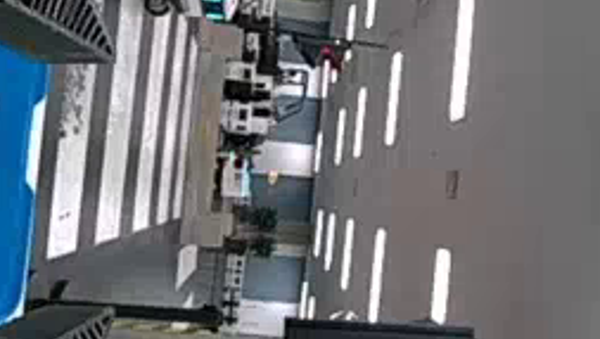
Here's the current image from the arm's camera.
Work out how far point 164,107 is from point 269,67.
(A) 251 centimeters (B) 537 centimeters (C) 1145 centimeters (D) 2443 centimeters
(B)
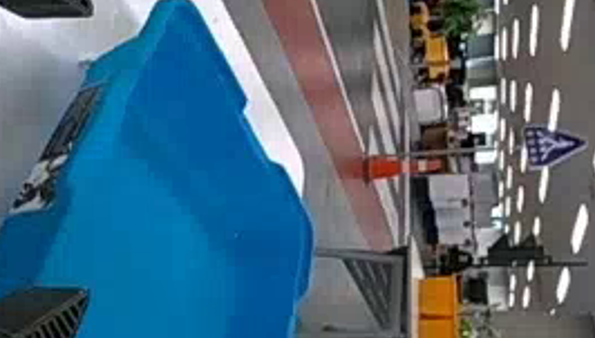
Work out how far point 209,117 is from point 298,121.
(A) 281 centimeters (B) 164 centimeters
(A)
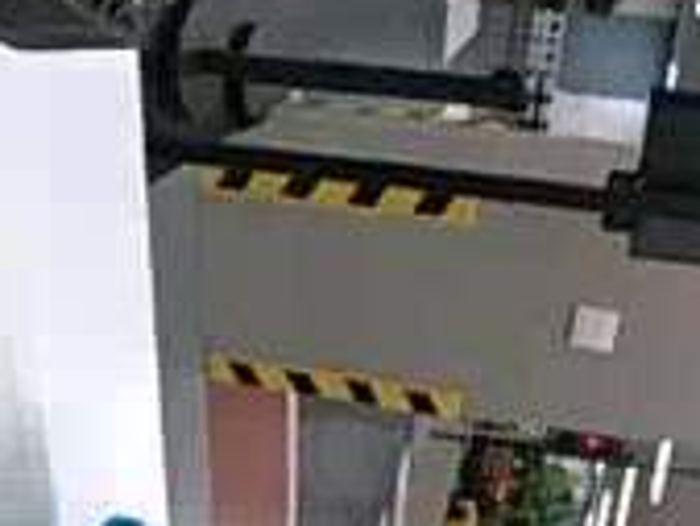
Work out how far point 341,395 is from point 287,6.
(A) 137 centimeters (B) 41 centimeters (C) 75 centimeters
(A)
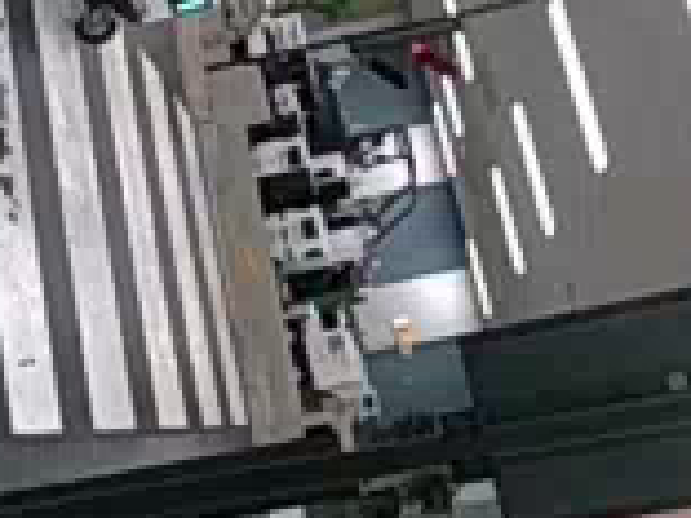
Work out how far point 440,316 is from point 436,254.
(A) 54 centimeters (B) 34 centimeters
(A)
